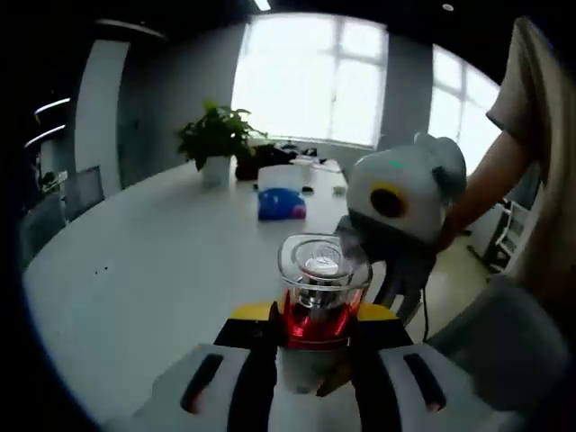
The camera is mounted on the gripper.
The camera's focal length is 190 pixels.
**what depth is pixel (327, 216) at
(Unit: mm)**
about 560 millimeters

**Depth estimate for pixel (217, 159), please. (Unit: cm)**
about 67.4 centimeters

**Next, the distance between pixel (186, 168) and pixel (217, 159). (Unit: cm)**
about 55.3 centimeters

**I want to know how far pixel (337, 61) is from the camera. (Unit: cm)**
about 156.3 centimeters

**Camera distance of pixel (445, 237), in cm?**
about 16.9 centimeters

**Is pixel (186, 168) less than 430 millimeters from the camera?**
no

